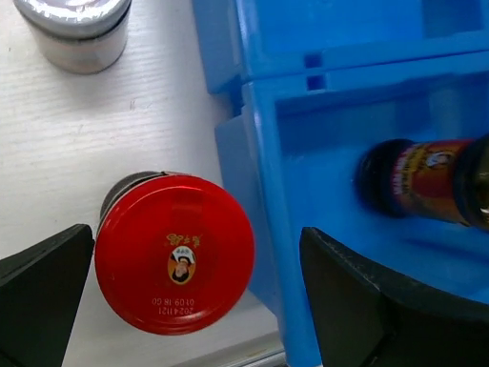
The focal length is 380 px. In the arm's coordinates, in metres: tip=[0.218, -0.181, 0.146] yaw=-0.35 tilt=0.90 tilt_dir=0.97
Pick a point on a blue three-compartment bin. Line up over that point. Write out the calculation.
Blue three-compartment bin: at (338, 57)
Where the gripper would land: (193, 234)
Error right in the image ≈ 0.080 m
Error up in the image ≈ 0.084 m
Image right, in the arm's axes = (cos(yaw), sin(yaw)) = (cos(-0.35), sin(-0.35)) = (0.939, -0.343)
Image up, in the arm's axes = (-sin(yaw), cos(yaw)) = (0.343, 0.939)
Move = error right × image right + error up × image up = 0.080 × (0.939, -0.343) + 0.084 × (0.343, 0.939) = (0.104, 0.051) m
New position = tip + move = (0.218, -0.181) + (0.104, 0.051) = (0.322, -0.130) m
Distance to move = √(0.104² + 0.051²) = 0.116 m
Lined up before moving (within 0.02 m)? 0.116 ≥ 0.02, so no
